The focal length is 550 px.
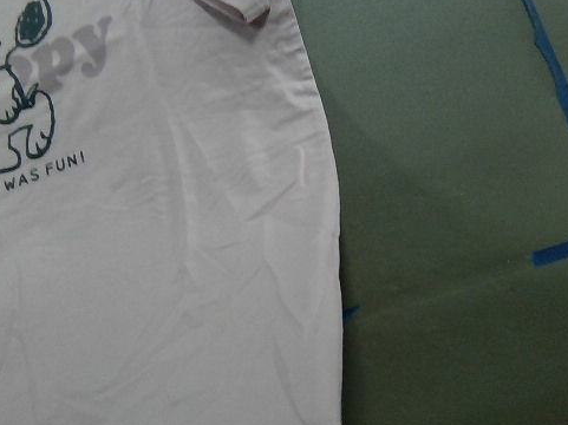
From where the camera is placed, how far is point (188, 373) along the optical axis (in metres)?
0.356

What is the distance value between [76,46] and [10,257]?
170 millimetres

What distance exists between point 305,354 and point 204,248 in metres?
0.101

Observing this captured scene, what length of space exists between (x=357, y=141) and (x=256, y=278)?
121 mm

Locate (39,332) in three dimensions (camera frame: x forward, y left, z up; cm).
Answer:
(39.1, 17.2, -8.4)

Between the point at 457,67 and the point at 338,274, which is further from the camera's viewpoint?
the point at 457,67

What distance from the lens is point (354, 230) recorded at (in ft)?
1.250

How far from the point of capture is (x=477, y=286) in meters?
0.362

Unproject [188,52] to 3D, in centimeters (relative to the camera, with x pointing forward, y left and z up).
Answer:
(41.3, 7.3, 12.2)

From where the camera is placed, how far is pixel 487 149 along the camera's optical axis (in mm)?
372

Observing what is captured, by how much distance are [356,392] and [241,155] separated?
181 millimetres

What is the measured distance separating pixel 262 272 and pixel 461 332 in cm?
13.6

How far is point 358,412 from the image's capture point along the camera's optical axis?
1.200ft

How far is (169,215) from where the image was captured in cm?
39.1

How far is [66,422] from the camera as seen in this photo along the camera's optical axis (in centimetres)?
37.1

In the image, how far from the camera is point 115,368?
37.1cm

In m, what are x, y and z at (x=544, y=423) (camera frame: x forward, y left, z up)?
(0.344, -0.163, -0.132)

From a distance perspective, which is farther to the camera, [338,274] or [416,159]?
[416,159]

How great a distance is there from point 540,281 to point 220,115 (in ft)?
0.814

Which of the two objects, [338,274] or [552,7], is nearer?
[338,274]

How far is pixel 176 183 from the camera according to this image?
39.4 centimetres
